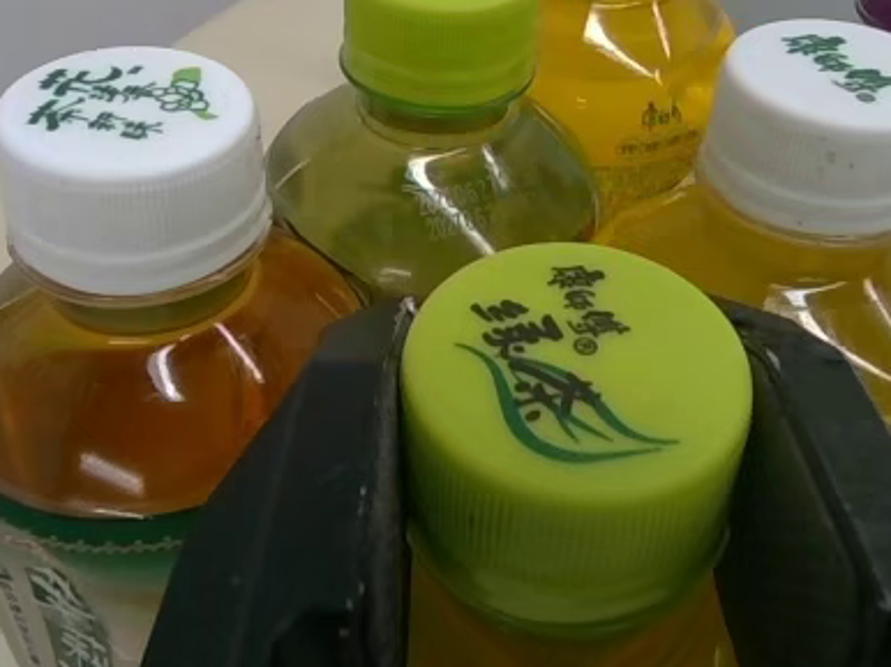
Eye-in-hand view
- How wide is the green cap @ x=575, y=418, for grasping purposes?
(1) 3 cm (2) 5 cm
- 1
